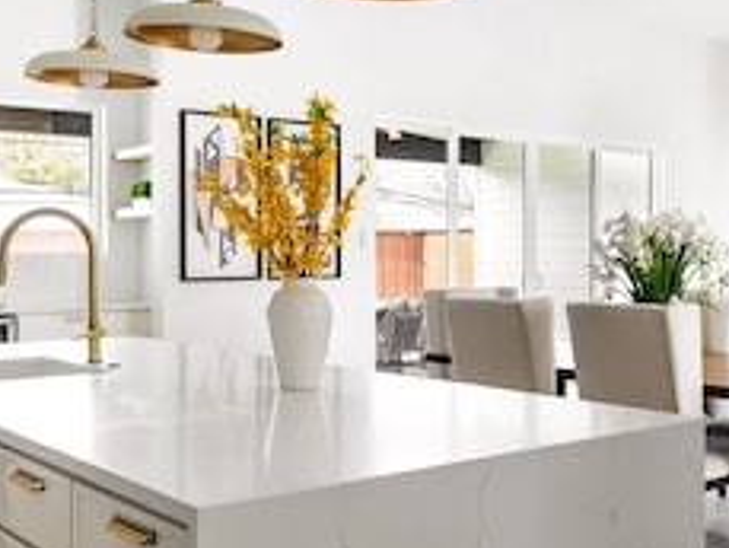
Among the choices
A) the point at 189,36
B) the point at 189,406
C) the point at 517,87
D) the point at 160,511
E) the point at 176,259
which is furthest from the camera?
the point at 517,87

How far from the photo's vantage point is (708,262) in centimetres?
422

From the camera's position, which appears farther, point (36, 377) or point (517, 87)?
point (517, 87)

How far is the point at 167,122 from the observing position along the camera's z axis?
6.42 meters

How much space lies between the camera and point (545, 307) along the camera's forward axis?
12.8 ft

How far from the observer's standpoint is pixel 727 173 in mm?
9275

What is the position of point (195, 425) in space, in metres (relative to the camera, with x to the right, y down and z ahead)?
(-0.28, 0.27, 1.95)

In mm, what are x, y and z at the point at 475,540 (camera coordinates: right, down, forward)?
(168, 397, 1576)

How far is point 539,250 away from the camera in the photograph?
27.2 feet

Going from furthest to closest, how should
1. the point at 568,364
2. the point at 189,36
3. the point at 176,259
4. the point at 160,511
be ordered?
the point at 176,259 → the point at 568,364 → the point at 189,36 → the point at 160,511

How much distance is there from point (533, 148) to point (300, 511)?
22.9 feet

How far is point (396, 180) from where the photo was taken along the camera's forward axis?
756cm

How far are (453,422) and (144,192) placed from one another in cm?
497

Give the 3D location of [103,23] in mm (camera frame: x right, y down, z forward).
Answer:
(-1532, -1507, 6950)

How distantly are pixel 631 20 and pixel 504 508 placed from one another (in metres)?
7.67

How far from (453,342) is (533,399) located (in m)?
2.13

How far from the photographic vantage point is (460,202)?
7814 mm

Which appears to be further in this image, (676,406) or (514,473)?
(676,406)

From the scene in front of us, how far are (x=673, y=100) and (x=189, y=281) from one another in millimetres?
4616

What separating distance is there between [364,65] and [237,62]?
94 centimetres

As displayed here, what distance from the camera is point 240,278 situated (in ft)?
22.1

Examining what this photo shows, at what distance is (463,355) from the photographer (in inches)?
167

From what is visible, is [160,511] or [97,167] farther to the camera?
[97,167]
